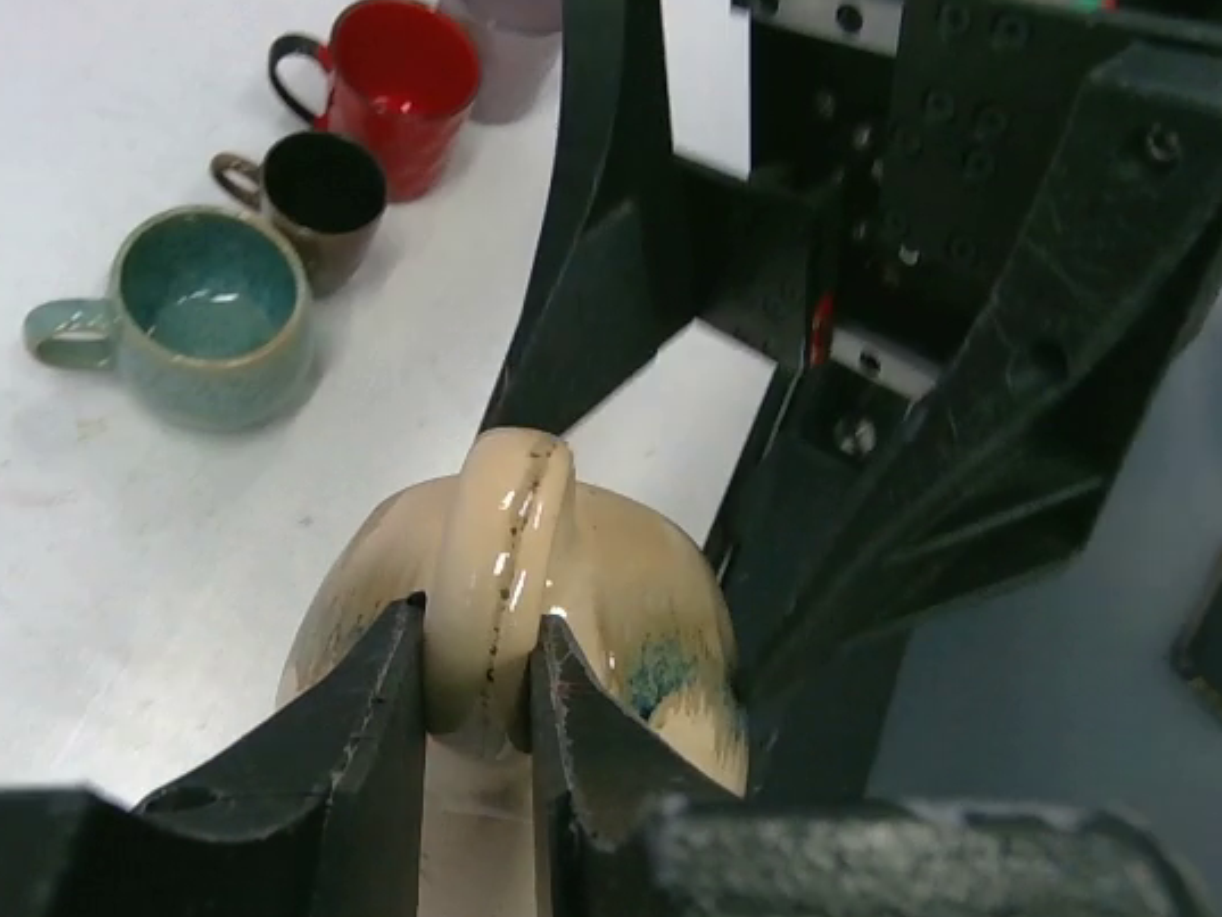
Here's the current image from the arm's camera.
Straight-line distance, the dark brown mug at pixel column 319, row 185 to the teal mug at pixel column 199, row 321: 10.2 cm.
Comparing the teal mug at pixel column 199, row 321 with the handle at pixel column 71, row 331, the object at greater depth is the teal mug.
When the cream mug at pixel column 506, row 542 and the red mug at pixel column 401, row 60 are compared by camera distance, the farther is the red mug.
